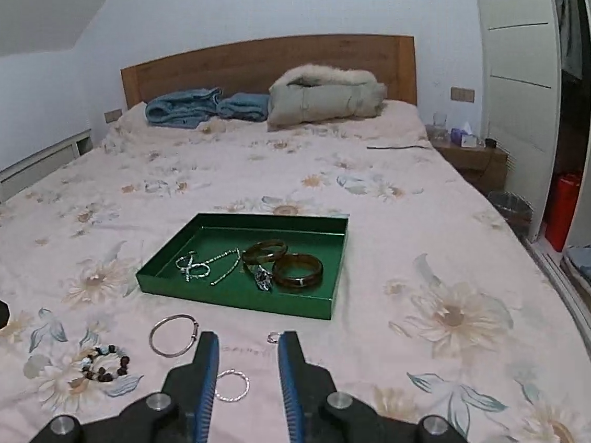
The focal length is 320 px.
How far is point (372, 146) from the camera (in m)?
1.052
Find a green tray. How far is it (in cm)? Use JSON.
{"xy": [210, 234], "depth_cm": 61.8}
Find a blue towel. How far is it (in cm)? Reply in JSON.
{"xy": [184, 109], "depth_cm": 153.4}
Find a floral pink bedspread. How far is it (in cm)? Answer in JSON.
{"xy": [449, 322], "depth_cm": 33.8}
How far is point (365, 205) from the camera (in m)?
0.645
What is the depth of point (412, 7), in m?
1.208
